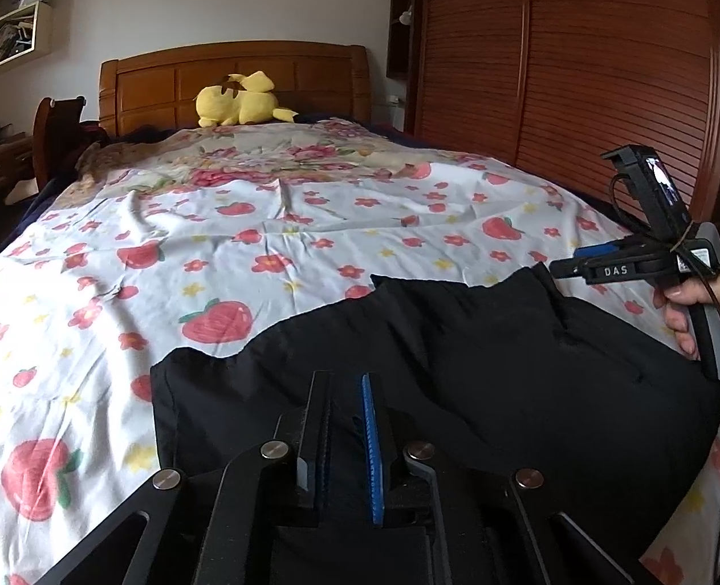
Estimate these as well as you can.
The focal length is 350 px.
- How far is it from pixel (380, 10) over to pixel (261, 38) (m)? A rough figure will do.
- 0.7 m
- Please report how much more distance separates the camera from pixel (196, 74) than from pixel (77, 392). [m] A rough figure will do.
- 1.1 m
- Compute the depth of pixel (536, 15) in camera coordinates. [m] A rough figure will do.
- 0.8 m
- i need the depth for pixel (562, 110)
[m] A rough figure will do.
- 0.9 m
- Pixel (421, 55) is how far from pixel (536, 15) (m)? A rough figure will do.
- 0.8 m
